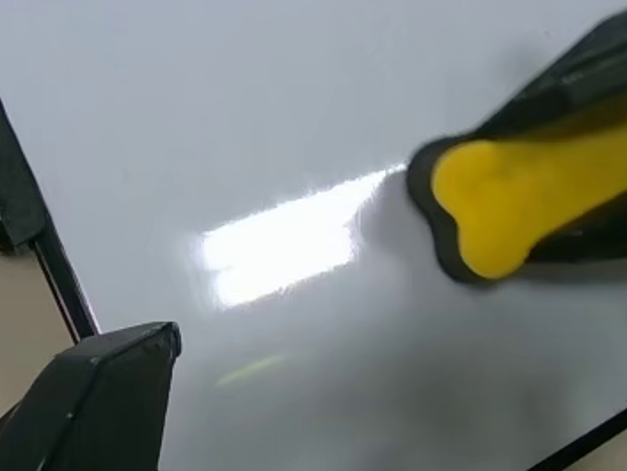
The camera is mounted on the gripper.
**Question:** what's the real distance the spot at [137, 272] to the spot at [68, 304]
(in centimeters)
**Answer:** 1.5

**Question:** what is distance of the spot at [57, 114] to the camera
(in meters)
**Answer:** 0.156

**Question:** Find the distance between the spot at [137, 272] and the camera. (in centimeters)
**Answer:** 15.2

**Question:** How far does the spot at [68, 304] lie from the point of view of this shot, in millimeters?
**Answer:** 144

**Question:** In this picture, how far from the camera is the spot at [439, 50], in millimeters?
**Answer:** 188

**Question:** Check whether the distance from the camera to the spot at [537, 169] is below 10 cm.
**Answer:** No.

